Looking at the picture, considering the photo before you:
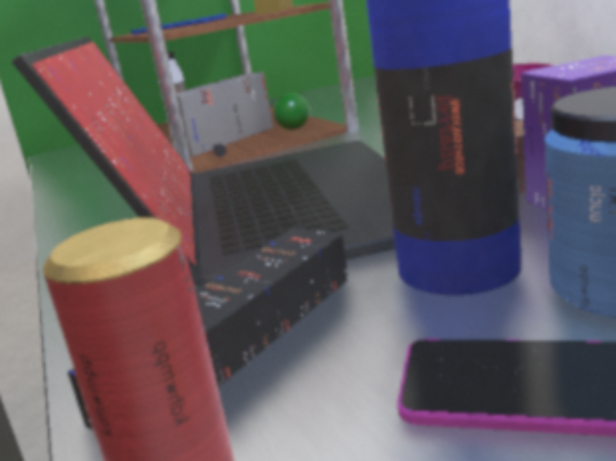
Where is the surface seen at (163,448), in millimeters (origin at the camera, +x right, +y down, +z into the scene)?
(-56, 83, 240)

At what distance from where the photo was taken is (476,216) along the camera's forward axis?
0.409 metres

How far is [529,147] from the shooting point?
544 mm

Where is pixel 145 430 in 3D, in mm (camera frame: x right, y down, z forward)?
(-62, 75, 236)

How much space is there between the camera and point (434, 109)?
38.6 cm

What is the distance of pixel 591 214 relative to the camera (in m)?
0.358

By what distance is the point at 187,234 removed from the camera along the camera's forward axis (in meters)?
0.539

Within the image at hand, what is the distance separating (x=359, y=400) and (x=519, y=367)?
85mm

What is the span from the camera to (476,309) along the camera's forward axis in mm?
411

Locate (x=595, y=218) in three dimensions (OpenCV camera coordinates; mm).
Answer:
(159, -7, 358)

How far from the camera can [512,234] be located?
16.82 inches

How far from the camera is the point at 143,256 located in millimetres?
220

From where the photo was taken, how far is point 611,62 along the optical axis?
50.8 cm
